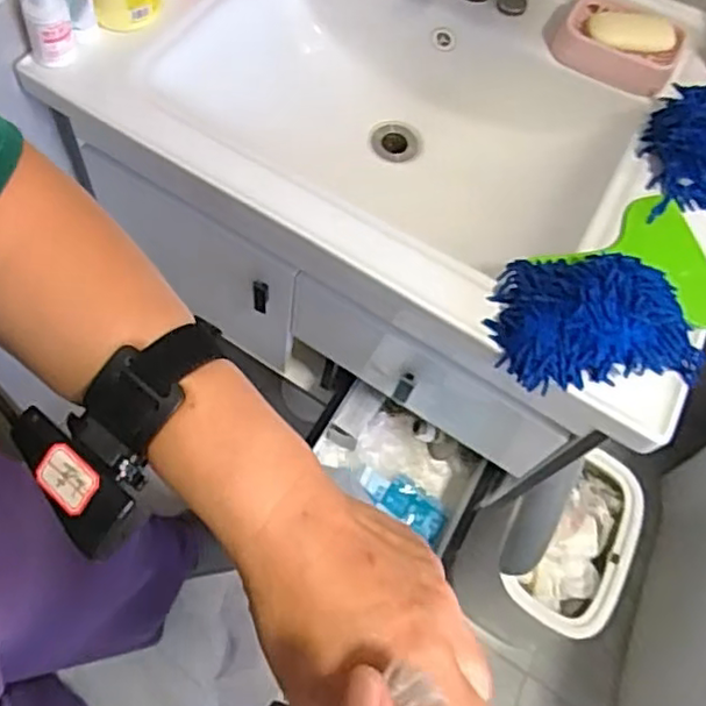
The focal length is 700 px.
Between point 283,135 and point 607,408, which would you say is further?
point 283,135

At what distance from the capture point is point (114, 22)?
69.7 centimetres

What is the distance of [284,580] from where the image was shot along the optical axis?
11.53 inches

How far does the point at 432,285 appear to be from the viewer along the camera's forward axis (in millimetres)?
628

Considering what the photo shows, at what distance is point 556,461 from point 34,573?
0.497m

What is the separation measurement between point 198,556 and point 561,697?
0.597m

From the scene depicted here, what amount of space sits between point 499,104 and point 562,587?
69.8cm

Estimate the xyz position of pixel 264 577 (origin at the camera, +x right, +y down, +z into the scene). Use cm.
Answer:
(-3.7, 8.1, 29.4)

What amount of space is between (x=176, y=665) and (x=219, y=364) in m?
1.037

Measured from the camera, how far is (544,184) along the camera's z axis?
2.623 feet

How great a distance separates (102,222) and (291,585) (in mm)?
178

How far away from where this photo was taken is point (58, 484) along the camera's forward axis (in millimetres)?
313

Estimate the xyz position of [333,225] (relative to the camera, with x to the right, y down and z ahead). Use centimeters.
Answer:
(-2.1, -12.2, 64.1)

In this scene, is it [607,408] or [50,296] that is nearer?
[50,296]

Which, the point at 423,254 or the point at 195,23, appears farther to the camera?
the point at 195,23

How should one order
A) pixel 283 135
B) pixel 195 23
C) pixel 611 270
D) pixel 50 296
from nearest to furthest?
pixel 50 296
pixel 611 270
pixel 195 23
pixel 283 135

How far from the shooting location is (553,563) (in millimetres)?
1133

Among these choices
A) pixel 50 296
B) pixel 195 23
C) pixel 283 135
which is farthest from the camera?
pixel 283 135

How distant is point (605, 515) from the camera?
1.158 m

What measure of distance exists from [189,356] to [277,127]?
588 millimetres

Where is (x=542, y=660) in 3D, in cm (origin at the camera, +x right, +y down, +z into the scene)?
(27.9, 45.0, 127.9)

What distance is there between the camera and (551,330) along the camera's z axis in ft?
1.932

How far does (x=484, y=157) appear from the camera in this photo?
2.746 ft
